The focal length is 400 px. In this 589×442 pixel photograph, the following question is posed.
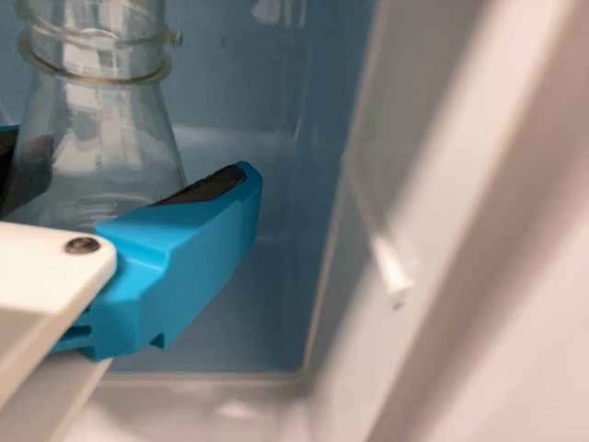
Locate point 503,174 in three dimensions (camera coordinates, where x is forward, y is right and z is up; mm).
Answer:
(75, 39, 9)

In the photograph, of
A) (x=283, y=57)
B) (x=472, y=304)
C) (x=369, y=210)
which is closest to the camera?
(x=472, y=304)

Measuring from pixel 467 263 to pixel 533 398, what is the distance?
1.20 inches

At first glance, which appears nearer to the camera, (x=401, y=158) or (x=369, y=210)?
(x=401, y=158)

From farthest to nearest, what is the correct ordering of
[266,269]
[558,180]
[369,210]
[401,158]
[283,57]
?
[266,269] > [283,57] > [369,210] > [401,158] > [558,180]

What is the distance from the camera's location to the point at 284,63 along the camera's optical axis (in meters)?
0.26

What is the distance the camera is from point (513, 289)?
84 mm

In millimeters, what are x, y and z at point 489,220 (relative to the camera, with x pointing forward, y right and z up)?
(80, 39, 0)

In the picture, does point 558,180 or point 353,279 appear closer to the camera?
point 558,180

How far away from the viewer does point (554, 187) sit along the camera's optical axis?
0.232ft

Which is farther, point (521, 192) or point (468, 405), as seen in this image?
point (468, 405)

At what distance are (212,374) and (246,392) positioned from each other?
0.02 metres

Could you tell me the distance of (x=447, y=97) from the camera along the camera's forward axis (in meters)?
0.09

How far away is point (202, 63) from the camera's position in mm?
256

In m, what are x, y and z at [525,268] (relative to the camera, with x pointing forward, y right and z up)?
(0.080, 0.047, -0.009)

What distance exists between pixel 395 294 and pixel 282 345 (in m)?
0.17

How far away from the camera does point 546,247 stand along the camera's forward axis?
0.08m

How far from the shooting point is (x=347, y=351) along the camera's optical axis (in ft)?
0.53

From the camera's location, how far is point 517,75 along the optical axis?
68 millimetres

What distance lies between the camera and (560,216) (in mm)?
72

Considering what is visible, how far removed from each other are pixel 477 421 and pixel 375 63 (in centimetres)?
11.2

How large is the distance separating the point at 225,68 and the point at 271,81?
0.03 m
